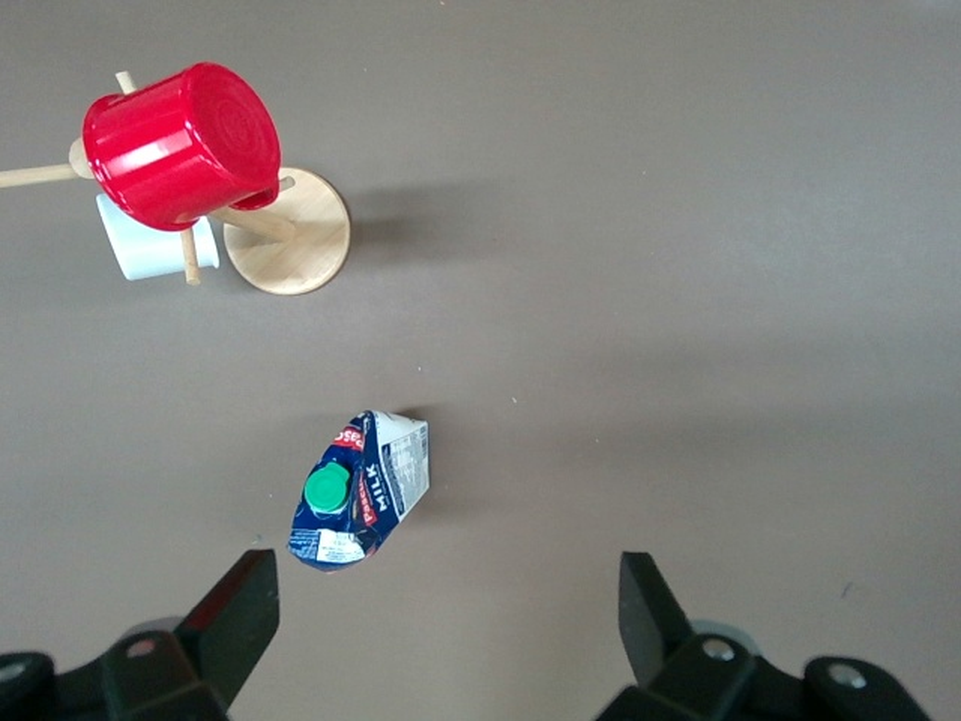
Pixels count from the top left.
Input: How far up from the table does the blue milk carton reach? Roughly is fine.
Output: Roughly 8 inches.
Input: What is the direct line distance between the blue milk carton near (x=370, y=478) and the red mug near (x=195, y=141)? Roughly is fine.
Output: Roughly 10 inches.
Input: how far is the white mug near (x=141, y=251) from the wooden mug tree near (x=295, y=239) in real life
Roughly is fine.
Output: Roughly 7 inches.
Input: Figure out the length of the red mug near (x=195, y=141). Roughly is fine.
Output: Roughly 4 inches.
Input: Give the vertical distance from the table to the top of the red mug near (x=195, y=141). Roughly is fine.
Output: Roughly 12 inches.
